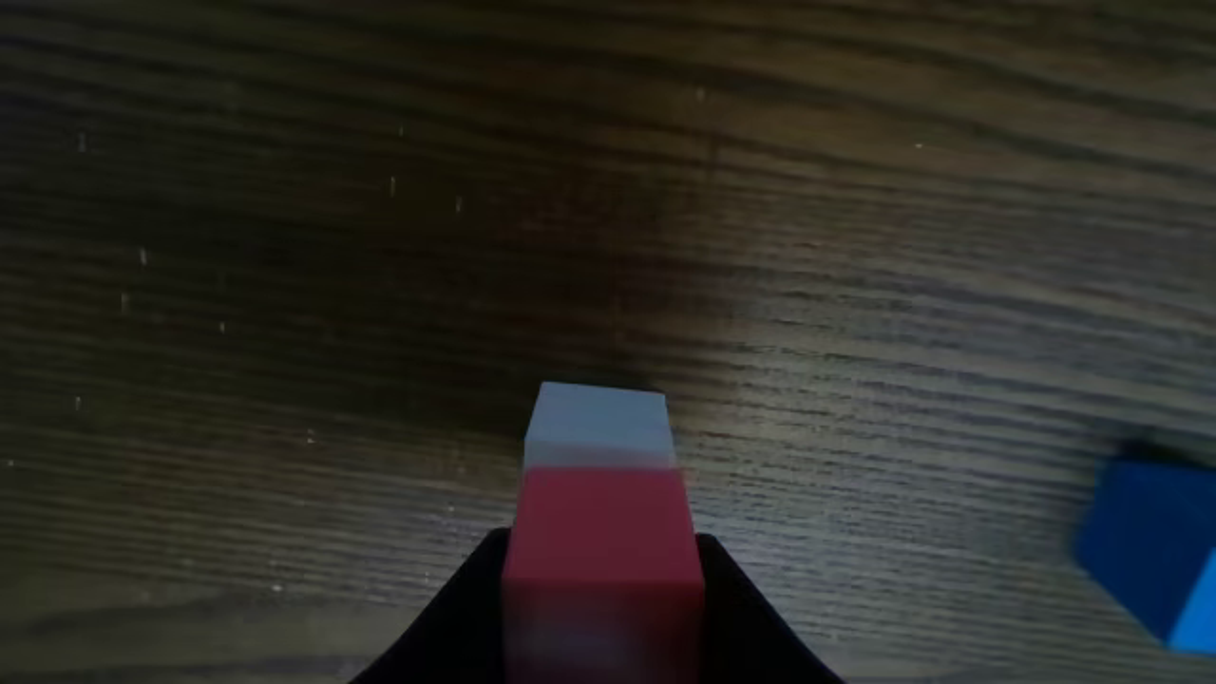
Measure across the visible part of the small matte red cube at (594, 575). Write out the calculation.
True size ~ 2.5 cm
Edge pixels: (504, 575), (700, 575)
Size in the image = 700 - 504 = 196 px
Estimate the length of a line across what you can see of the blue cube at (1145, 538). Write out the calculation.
True size ~ 3.2 cm
Edge pixels: (1145, 462), (1145, 626)
Size in the image = 626 - 462 = 164 px
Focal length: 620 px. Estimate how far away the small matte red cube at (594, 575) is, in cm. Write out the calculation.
Depth = focal length * true size / size in the image = 620 * 2.5 / 196 = 7.9 cm
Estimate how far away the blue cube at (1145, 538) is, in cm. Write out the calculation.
Depth = focal length * true size / size in the image = 620 * 3.2 / 164 = 12.1 cm
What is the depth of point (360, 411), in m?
0.133
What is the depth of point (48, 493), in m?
0.141
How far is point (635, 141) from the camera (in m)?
0.114
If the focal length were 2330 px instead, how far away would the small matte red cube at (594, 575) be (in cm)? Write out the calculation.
Depth = focal length * true size / size in the image = 2330 * 2.5 / 196 = 29.7 cm
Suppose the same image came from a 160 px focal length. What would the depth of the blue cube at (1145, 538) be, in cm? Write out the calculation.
Depth = focal length * true size / size in the image = 160 * 3.2 / 164 = 3.1 cm
